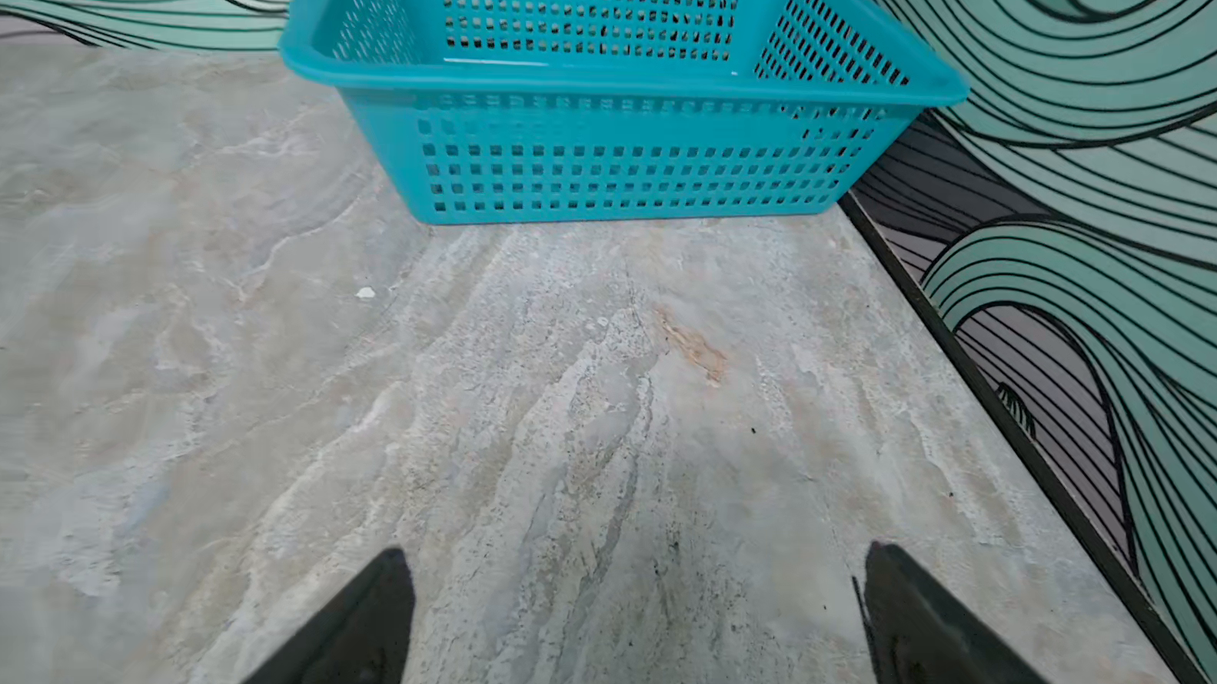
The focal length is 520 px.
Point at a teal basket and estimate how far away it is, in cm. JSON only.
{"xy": [626, 174], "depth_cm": 29.8}
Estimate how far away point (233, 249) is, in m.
0.28
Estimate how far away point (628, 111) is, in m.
0.26
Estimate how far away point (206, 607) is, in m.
0.17
